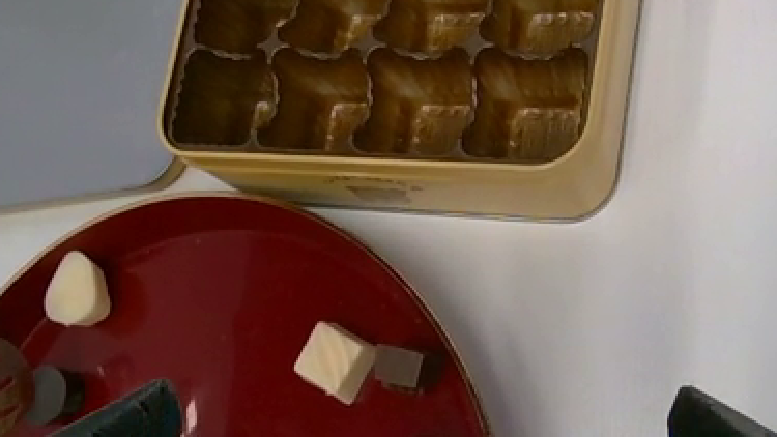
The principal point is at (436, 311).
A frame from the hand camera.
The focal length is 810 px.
Taking the point where the gripper's fingers meet when closed as the origin, give the x, y, z location of the cream-white bar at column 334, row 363 in meters along the camera axes, x forward, y left, z up.
0.178, 0.038, -0.003
